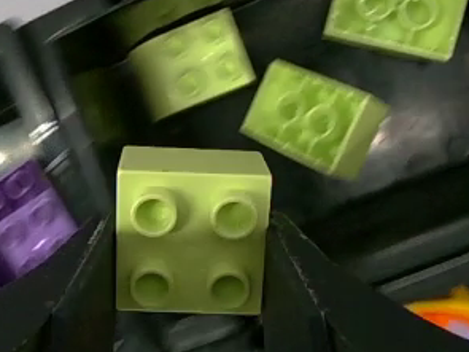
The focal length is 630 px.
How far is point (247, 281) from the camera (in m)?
0.13
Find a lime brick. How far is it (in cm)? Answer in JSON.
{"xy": [191, 206], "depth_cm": 13.1}
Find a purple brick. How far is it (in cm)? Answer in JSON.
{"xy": [29, 222], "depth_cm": 26.2}
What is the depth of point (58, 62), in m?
0.20
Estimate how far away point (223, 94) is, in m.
0.26
